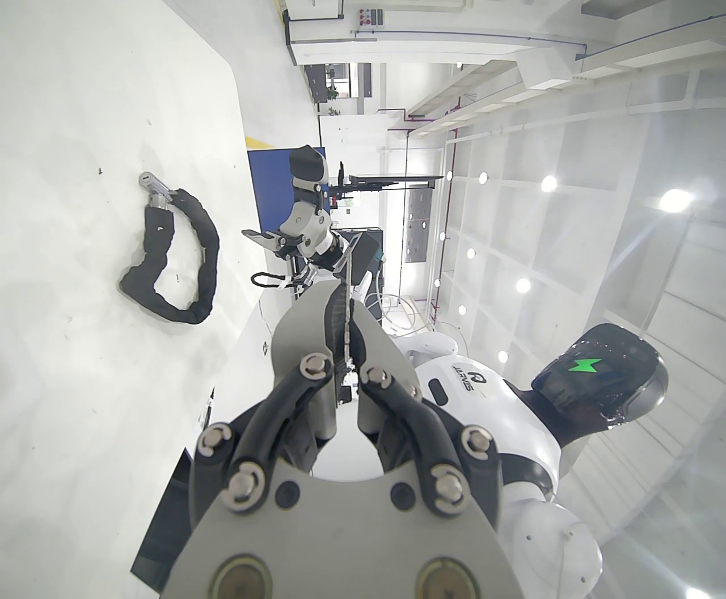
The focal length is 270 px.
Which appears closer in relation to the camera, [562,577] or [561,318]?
[562,577]

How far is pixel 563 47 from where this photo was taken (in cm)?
354.6

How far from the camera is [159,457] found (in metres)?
0.318

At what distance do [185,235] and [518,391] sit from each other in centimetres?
70.1

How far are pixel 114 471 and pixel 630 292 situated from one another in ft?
16.086

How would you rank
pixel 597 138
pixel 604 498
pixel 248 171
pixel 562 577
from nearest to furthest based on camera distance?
pixel 562 577, pixel 248 171, pixel 604 498, pixel 597 138

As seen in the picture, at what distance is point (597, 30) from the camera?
342.1 centimetres

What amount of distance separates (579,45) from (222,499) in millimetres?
6245

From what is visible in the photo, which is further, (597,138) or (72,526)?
(597,138)

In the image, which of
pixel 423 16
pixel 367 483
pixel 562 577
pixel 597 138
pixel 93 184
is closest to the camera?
pixel 367 483

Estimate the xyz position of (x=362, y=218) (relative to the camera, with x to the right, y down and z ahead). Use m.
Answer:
(0.366, -2.062, 6.531)

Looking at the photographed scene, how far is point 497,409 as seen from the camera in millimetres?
462

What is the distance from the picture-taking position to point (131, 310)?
0.295 metres

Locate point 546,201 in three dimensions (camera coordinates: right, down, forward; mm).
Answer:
(3181, -1637, 4181)

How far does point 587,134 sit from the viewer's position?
140.39 inches

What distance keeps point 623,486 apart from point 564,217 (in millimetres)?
3647

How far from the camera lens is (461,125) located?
5.928m

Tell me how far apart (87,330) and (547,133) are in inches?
228.90

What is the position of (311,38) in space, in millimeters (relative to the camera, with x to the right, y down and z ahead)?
(-588, -4363, 4216)

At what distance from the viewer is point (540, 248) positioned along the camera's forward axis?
4.357 metres

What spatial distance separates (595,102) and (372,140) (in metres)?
4.351

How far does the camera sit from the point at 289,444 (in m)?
0.076

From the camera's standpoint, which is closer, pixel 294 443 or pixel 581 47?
pixel 294 443
